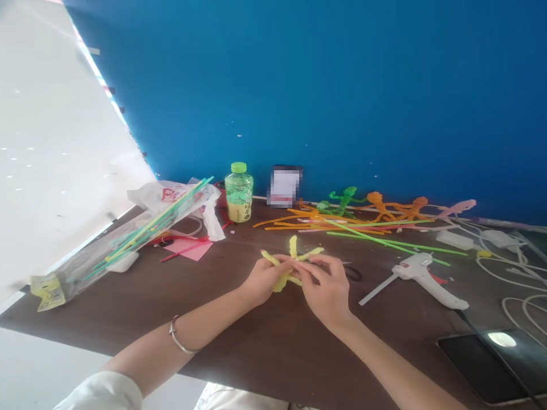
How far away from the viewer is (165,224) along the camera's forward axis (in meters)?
0.379

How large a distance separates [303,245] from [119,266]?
1.290ft

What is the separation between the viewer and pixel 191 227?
1.458 feet

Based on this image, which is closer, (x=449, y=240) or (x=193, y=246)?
(x=193, y=246)

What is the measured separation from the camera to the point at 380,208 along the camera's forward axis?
53.8 cm

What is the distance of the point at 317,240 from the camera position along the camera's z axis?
0.465 metres

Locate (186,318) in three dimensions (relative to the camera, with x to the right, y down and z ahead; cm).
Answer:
(-12.0, 21.0, 23.7)

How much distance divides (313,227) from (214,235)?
0.255 metres

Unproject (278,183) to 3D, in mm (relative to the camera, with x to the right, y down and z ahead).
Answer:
(11, -75, 474)

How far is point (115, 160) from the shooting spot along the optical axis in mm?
393

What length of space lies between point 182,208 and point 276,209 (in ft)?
0.851

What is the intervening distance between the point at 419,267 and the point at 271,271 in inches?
12.38

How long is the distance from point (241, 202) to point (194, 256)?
190 millimetres

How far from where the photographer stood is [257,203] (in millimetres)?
547

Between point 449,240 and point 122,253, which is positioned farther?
point 449,240

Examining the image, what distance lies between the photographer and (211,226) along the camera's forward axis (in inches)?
14.93

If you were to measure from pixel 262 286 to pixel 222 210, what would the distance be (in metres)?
0.278

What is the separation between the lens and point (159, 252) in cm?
37.5

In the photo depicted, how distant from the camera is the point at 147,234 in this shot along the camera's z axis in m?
0.364

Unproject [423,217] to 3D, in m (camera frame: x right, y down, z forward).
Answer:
(0.391, 0.045, 0.549)
